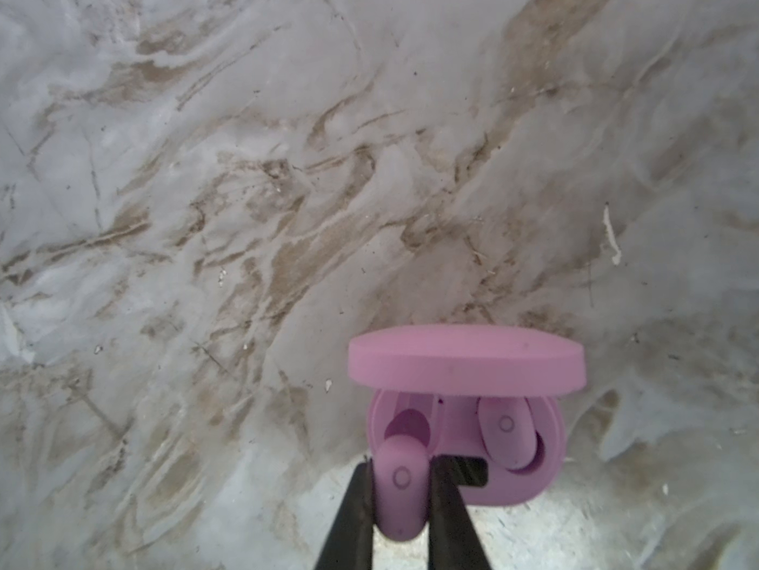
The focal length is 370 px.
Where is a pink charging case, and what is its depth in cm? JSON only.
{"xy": [436, 367], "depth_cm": 7.6}
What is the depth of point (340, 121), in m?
0.141
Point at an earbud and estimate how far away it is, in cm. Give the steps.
Position in the image: (505, 415)
Edges: (482, 437), (534, 425)
Size in pixels = √((534 − 482)² + (437 − 425)²) = 53 px
True size ≈ 1.5 cm
Distance from the camera = focal length × true size / size in pixels = 370 × 1.5 / 53 = 10.5 cm
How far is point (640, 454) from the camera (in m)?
0.117
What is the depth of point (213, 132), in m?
0.150
